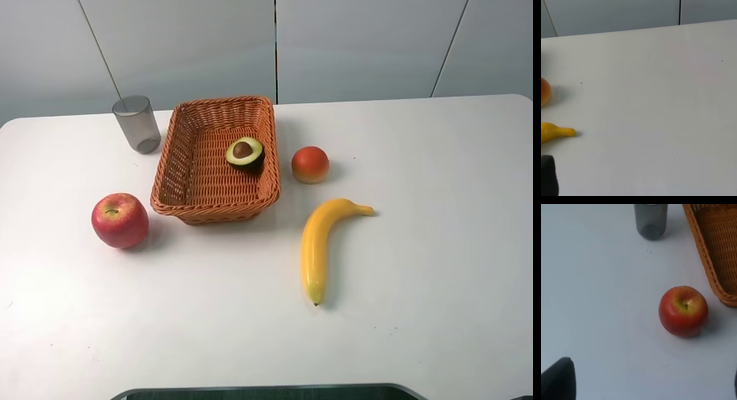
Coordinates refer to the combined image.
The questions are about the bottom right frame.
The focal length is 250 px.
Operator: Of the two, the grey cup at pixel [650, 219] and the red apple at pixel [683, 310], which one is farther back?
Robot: The grey cup.
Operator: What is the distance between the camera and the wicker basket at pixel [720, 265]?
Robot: 48.5 cm.
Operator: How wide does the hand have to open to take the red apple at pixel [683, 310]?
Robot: 7.7 cm.
